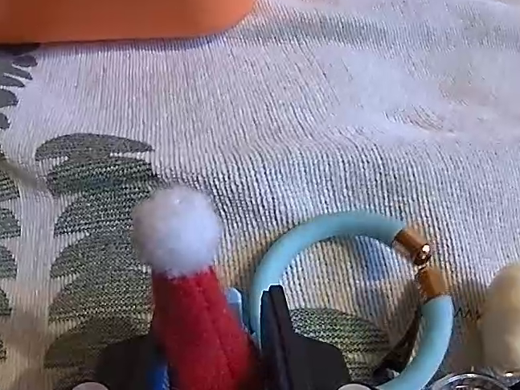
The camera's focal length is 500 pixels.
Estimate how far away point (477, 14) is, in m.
0.221
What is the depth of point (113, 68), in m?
0.227
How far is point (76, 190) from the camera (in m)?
0.175
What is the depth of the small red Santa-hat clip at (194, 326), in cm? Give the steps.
True span ≈ 1.7 cm
Edges: (156, 337), (237, 315)
Span in the image = √((237 − 156)² + (337 − 315)²) = 84 px
Depth = focal length × true span / span in the image = 500 × 1.7 / 84 = 10.1 cm
